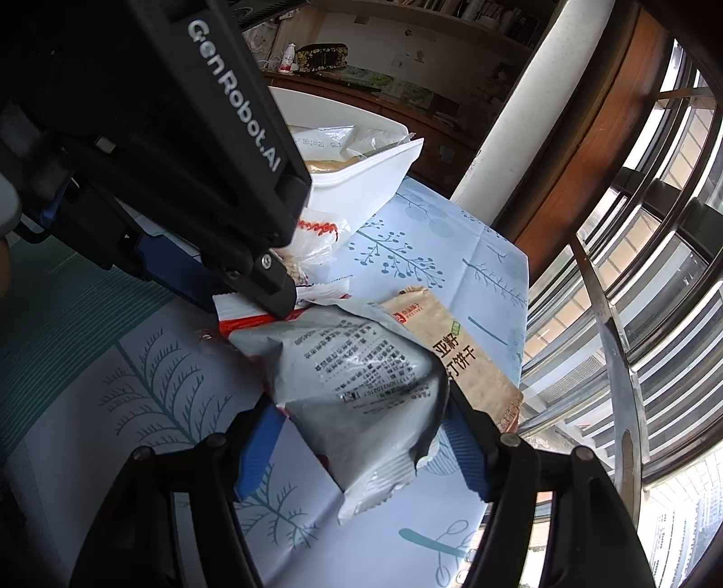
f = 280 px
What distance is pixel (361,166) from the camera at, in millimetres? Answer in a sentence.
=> The depth of pixel (361,166) is 130 millimeters.
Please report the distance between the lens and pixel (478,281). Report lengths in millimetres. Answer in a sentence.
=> Along the camera's viewing axis, pixel (478,281) is 263 millimeters out.
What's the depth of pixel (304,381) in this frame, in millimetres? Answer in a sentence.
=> Pixel (304,381) is at a depth of 93 millimeters.
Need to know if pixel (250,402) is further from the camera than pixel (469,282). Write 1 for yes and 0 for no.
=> 0
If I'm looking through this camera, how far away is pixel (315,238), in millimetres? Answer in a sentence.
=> The distance between the camera and pixel (315,238) comes out to 130 millimeters.
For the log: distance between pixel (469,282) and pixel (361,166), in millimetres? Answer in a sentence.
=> Measured in 3D, the distance from pixel (469,282) to pixel (361,166) is 171 millimeters.
